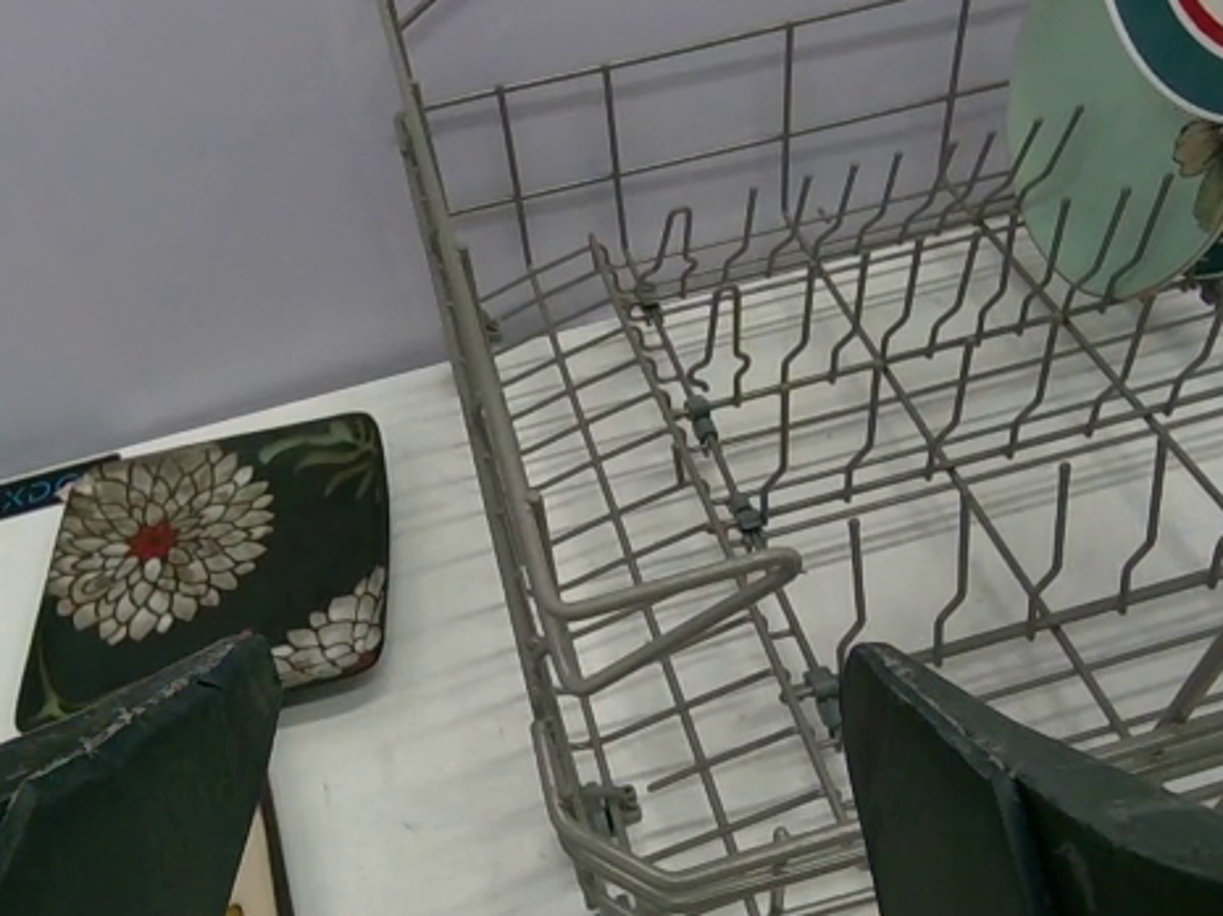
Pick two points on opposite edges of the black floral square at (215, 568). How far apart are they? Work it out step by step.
Real size ≈ 19.4 cm
Edge pixels: (45, 589), (387, 547)
Size in pixels = √((387 - 45)² + (589 - 547)²) = 345 px
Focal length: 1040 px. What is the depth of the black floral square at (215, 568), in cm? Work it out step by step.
Depth = focal length · real size / size in pixels = 1040 · 19.4 / 345 = 58.5 cm
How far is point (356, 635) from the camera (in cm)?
52.7
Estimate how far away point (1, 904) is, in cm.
8.2
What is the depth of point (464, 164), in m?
0.596
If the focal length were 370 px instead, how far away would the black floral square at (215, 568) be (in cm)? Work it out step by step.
Depth = focal length · real size / size in pixels = 370 · 19.4 / 345 = 20.8 cm
